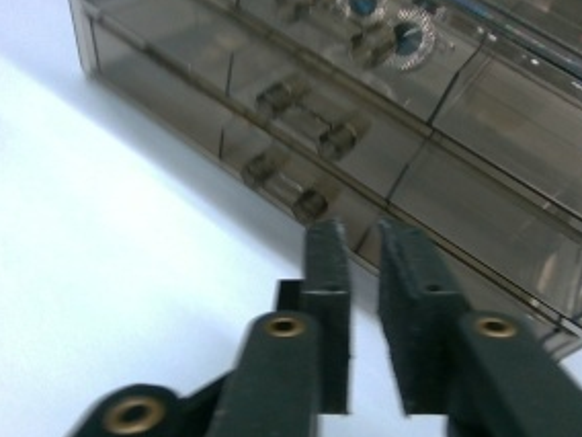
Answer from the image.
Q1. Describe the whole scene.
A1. A clear plastic drawer unit with see-through handles sits at an angle on a plain white surface. Some small items can be seen near the top of the photo. A black gripper reaches in from the bottom edge.

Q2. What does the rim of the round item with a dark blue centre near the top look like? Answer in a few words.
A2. Silvery, sparkly and bumpy

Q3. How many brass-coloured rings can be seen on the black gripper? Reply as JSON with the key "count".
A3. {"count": 3}

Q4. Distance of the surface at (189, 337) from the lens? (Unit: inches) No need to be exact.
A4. It's roughly 6 inches from the lens.

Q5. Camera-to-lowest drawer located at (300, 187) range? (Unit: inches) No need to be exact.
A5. It's about 7 inches away.

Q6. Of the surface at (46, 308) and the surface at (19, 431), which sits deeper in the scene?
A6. That's the surface at (46, 308).

